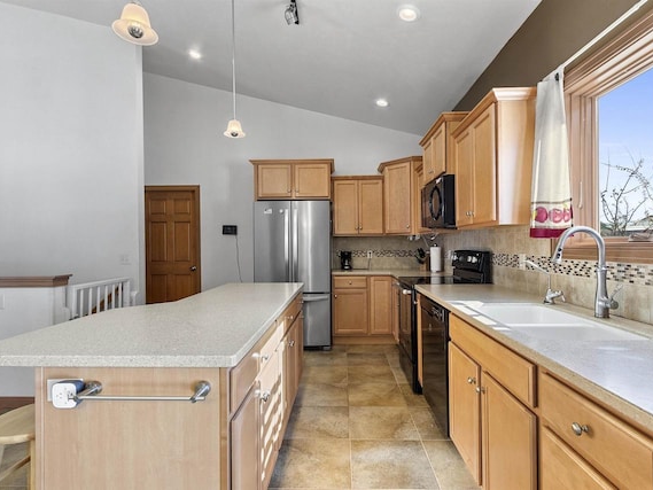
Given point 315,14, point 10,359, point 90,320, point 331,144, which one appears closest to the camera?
point 10,359

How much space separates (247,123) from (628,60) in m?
4.28

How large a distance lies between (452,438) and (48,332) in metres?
2.00

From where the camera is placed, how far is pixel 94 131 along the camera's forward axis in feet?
11.7

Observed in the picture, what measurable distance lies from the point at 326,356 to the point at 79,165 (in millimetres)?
3251

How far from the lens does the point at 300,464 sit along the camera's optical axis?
1.96 meters

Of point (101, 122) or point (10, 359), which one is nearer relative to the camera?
point (10, 359)

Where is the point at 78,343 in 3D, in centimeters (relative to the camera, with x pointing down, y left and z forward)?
(33, 83, 119)

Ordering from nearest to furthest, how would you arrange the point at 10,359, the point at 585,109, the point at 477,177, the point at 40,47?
the point at 10,359 → the point at 585,109 → the point at 477,177 → the point at 40,47

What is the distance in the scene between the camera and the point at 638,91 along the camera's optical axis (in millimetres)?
1578

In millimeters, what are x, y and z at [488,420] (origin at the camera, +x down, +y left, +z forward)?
(738, -681, 1447)

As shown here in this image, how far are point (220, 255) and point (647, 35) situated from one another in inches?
183

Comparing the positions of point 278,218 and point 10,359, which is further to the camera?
point 278,218

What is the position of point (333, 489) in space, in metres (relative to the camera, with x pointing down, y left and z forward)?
(1.23, -0.04, 1.76)

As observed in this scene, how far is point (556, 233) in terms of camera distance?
183cm

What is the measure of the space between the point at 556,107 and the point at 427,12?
1.17 m

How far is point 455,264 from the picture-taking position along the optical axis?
11.2ft

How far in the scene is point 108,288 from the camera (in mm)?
3265

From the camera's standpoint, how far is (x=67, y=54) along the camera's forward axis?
3.58m

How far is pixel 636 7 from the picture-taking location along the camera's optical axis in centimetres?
136

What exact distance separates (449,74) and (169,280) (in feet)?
14.5

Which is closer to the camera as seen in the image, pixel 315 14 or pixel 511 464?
pixel 511 464

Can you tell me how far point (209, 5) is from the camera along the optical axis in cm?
303
